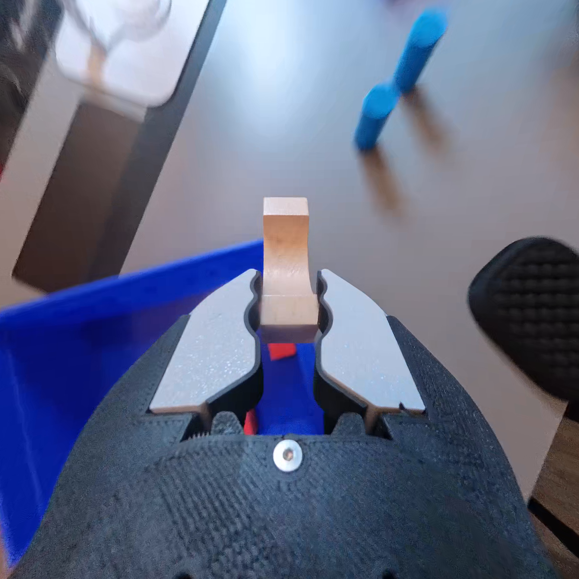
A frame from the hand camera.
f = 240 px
The spot at (193, 428) closer than 0.03 metres to the lens? Answer yes or no.
no

what depth is the spot at (307, 100) at
Use meters. Leave out the unit.
0.300

Which is at less depth: the spot at (445, 111) or the spot at (332, 504)?
spot at (332, 504)

